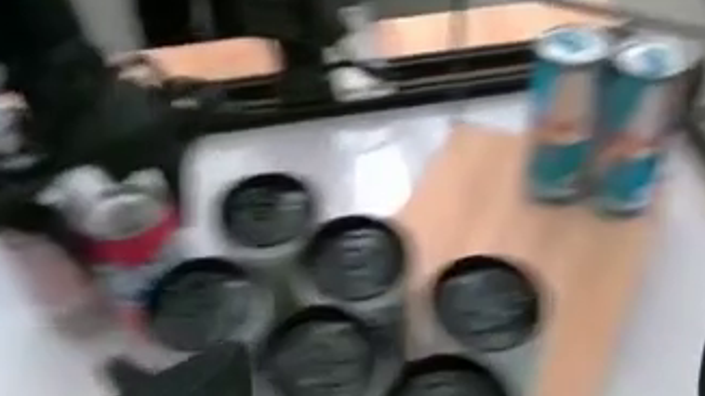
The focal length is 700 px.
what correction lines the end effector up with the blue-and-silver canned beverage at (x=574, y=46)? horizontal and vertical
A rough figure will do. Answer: 0.10 meters to the right and 0.02 meters up should do it.
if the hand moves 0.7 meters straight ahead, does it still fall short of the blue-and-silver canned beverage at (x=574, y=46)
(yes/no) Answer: no
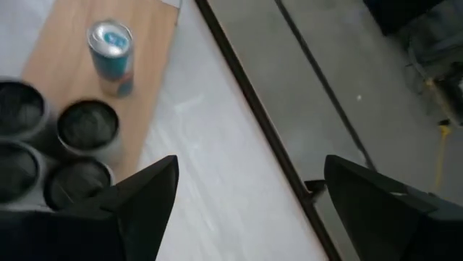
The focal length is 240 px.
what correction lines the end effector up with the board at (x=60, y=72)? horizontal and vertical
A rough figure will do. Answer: 0.28 meters to the left and 0.01 meters up should do it.
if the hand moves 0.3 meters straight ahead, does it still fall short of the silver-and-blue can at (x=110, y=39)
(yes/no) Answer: no
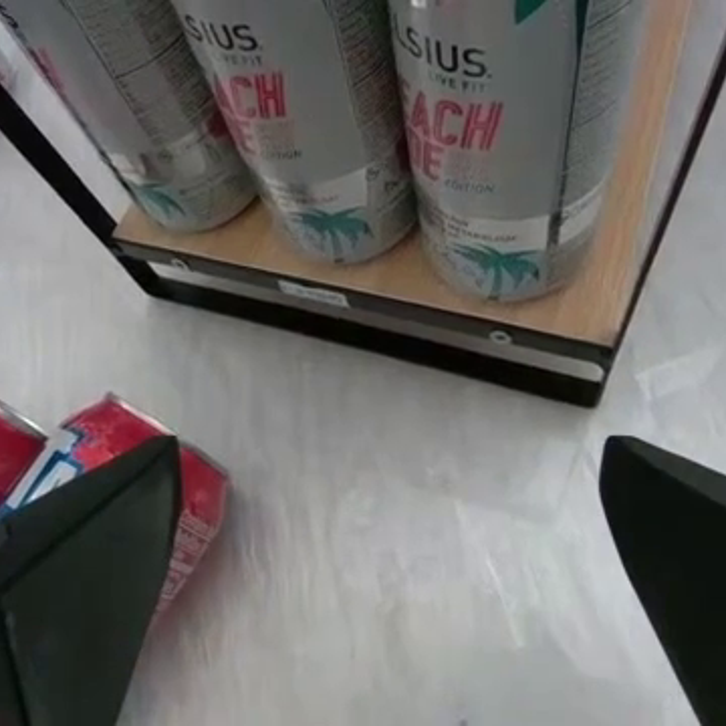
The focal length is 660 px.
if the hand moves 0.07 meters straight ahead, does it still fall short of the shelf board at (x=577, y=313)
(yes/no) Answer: yes
